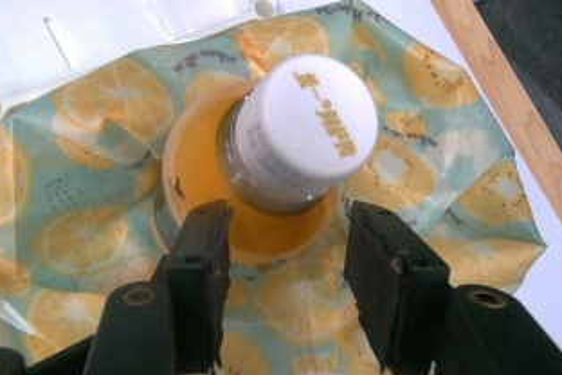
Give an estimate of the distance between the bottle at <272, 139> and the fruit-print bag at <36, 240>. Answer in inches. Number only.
6.4
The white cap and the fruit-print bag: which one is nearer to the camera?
white cap
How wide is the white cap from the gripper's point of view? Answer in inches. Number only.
1.1
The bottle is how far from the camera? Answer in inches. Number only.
2.9
